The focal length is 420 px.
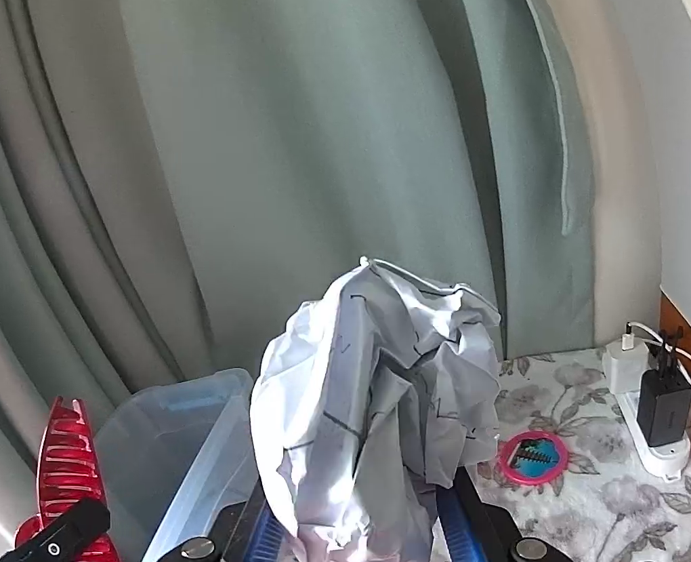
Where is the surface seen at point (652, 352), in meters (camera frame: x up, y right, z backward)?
(-0.061, 0.328, -0.353)

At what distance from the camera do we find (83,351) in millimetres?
463

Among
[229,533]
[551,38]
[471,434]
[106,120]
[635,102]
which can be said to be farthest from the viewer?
[106,120]

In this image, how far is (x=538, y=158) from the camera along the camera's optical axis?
373 mm

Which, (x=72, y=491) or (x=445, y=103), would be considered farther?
(x=445, y=103)

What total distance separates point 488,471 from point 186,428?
351 millimetres

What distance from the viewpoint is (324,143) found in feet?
1.378

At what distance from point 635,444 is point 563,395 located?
0.381ft

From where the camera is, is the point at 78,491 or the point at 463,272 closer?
the point at 78,491

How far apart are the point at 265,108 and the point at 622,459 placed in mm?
504

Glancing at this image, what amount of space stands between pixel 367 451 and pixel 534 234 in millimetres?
400

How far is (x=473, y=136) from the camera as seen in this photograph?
38.7 centimetres

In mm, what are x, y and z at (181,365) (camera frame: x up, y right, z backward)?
(-120, -250, -587)

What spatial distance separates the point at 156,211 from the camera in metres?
0.484

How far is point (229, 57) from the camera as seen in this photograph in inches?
15.07

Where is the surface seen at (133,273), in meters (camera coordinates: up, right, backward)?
(0.020, -0.290, -0.522)

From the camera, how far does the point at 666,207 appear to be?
1.119 feet

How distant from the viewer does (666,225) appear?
350mm

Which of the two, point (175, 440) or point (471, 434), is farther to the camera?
point (175, 440)

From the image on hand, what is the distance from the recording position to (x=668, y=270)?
0.360 metres

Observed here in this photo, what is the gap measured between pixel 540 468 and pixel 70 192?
0.638m

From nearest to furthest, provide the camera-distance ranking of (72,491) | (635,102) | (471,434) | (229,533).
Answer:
(229,533)
(471,434)
(72,491)
(635,102)

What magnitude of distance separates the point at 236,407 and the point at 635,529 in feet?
1.229
